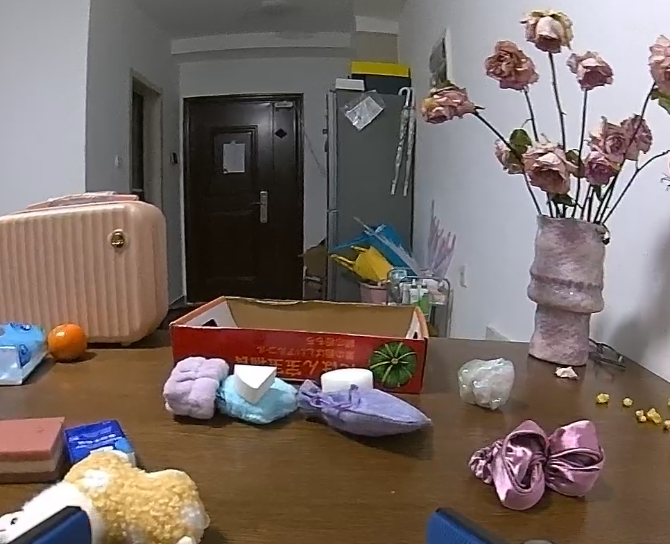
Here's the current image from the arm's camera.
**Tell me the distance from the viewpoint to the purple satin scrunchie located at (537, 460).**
roughly 38.4 centimetres

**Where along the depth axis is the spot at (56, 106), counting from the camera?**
roughly 271.7 centimetres

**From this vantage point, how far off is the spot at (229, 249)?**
roughly 510.6 centimetres

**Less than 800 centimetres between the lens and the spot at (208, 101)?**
yes

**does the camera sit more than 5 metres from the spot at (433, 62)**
no

